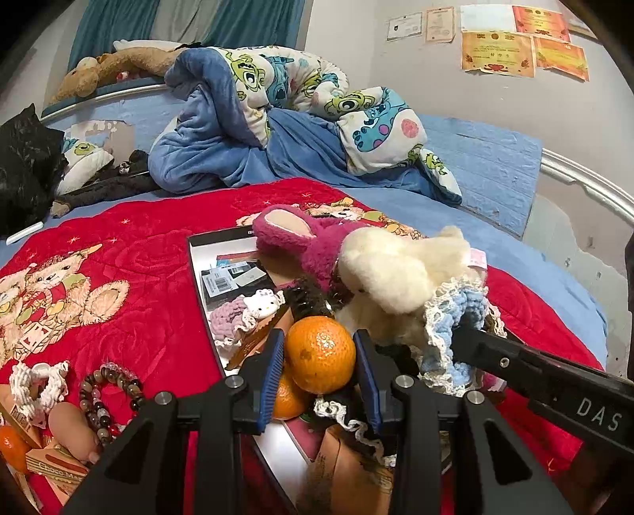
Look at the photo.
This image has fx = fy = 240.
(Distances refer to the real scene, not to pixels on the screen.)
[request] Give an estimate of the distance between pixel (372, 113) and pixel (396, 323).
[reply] 0.919 meters
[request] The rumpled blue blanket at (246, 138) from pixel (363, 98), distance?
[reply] 0.513 meters
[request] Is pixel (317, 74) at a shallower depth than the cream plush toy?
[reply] no
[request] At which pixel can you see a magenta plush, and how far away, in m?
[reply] (305, 237), 0.229 meters
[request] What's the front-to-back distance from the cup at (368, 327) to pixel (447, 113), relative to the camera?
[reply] I'd need a view that shows the cup, and this one doesn't.
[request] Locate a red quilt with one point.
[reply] (131, 246)
